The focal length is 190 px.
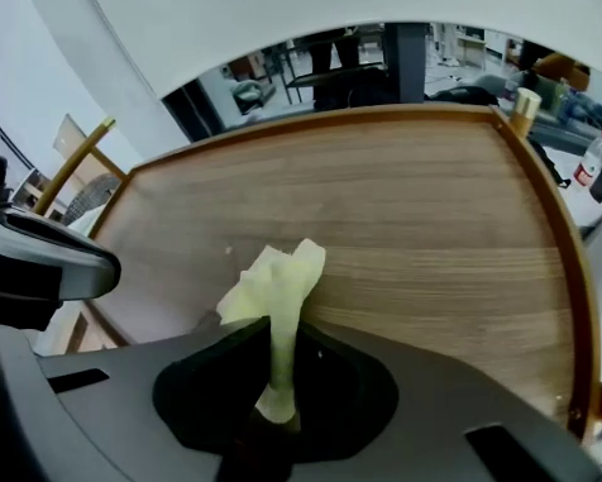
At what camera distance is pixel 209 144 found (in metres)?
0.248

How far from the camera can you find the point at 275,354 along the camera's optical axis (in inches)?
3.94

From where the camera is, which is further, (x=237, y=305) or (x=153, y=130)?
(x=153, y=130)

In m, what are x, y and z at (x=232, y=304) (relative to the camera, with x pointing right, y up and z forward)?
(-0.049, -0.047, 0.132)

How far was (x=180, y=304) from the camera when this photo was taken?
5.80 inches

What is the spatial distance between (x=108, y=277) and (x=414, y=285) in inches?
7.45

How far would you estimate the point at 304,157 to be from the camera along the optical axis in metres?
0.185

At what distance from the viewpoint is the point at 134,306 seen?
16.0cm

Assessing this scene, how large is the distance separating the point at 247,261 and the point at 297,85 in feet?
4.472

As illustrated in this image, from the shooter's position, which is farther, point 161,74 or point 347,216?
point 161,74

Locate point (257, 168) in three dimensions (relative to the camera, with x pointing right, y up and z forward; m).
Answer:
(-0.047, 0.080, 0.198)

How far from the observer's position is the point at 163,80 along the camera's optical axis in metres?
0.452

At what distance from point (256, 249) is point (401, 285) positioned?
0.107m

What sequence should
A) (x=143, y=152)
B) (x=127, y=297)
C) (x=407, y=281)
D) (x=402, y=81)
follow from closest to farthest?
(x=407, y=281) < (x=127, y=297) < (x=402, y=81) < (x=143, y=152)

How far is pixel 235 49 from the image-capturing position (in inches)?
14.46

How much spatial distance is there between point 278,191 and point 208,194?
0.095m

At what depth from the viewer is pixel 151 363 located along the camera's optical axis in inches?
1.75

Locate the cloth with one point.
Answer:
(275, 284)
